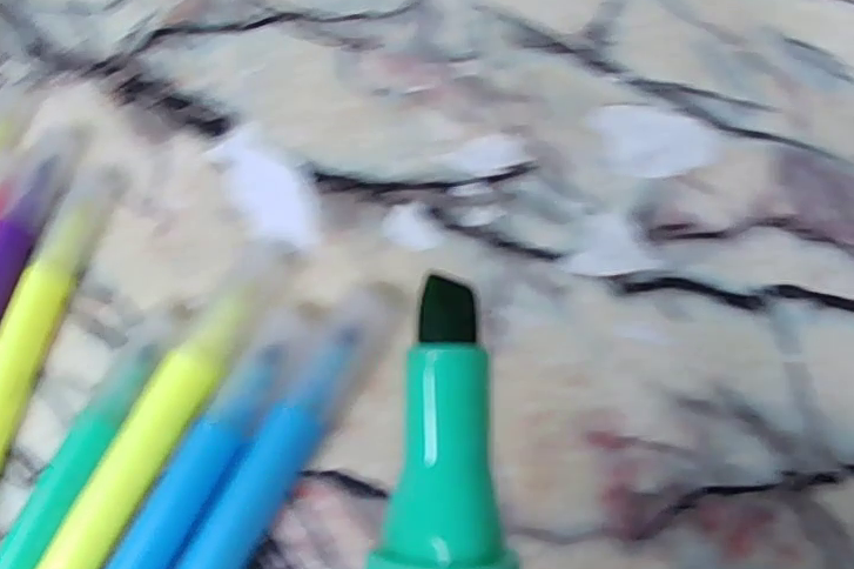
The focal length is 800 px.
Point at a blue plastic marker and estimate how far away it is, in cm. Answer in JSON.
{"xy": [317, 393], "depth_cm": 20.1}
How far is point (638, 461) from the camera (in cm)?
19.0
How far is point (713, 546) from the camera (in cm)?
17.9
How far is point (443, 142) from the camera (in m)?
0.23
